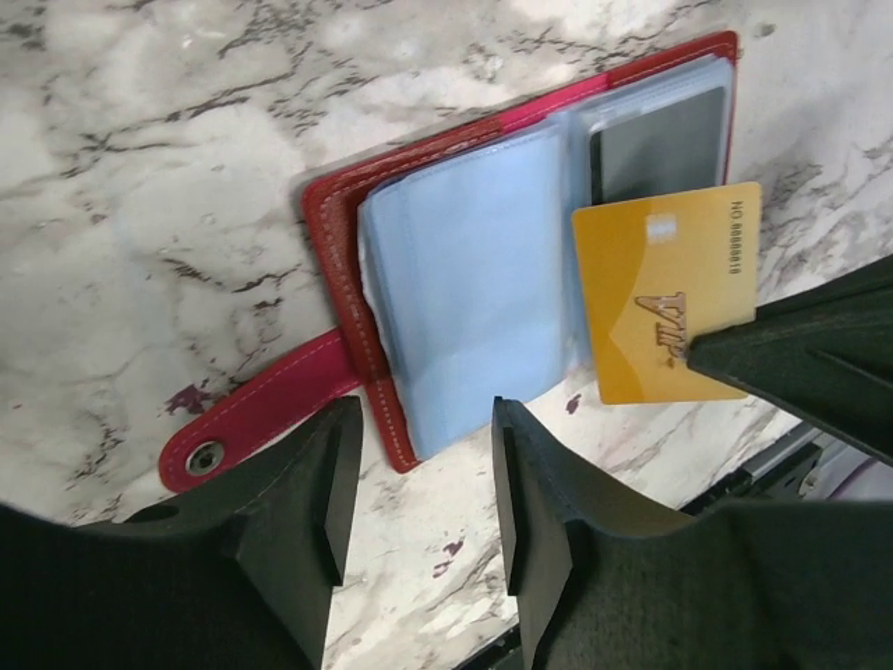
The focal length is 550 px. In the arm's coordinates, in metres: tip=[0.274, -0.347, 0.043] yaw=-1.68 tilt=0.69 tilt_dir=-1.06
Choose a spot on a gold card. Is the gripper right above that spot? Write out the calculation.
Gold card: pixel (667, 261)
Spot straight below the gripper: (400, 387)
Offset right in the picture ≈ 0.086 m
Offset up in the picture ≈ 0.027 m
Picture right, in the arm's axes = (cos(yaw), sin(yaw)) = (cos(-1.68), sin(-1.68)) = (-0.109, -0.994)
Picture up, in the arm's axes = (-sin(yaw), cos(yaw)) = (0.994, -0.109)
Move = offset right × picture right + offset up × picture up = 0.086 × (-0.109, -0.994) + 0.027 × (0.994, -0.109) = (0.017, -0.088) m
New position = tip + move = (0.274, -0.347) + (0.017, -0.088) = (0.291, -0.435) m
Length of the move = √(0.017² + (-0.088)²) = 0.090 m
Lined up (within 0.02 m)? 0.090 ≥ 0.02, so no
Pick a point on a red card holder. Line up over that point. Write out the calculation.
Red card holder: pixel (246, 419)
Spot straight below the gripper: (400, 387)
Offset right in the picture ≈ -0.042 m
Offset up in the picture ≈ -0.002 m
Picture right, in the arm's axes = (cos(yaw), sin(yaw)) = (cos(-1.68), sin(-1.68)) = (-0.109, -0.994)
Picture up, in the arm's axes = (-sin(yaw), cos(yaw)) = (0.994, -0.109)
Move = offset right × picture right + offset up × picture up = -0.042 × (-0.109, -0.994) + (-0.002) × (0.994, -0.109) = (0.003, 0.042) m
New position = tip + move = (0.274, -0.347) + (0.003, 0.042) = (0.277, -0.305) m
Length of the move = √(0.003² + 0.042²) = 0.042 m
Lined up before the move (within 0.02 m)? 0.042 ≥ 0.02, so no
